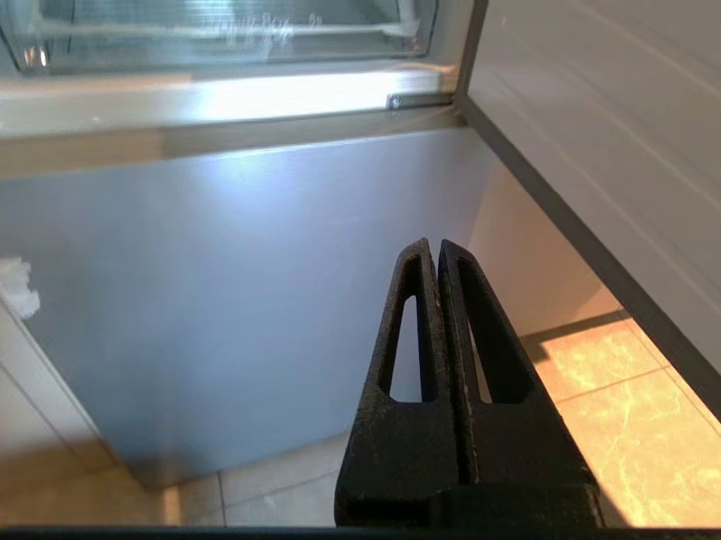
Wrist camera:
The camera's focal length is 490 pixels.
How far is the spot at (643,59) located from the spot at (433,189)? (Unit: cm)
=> Approximately 35.8 centimeters
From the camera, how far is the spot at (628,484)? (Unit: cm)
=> Approximately 110.9 centimeters
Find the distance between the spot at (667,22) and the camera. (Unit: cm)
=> Approximately 30.6 centimeters
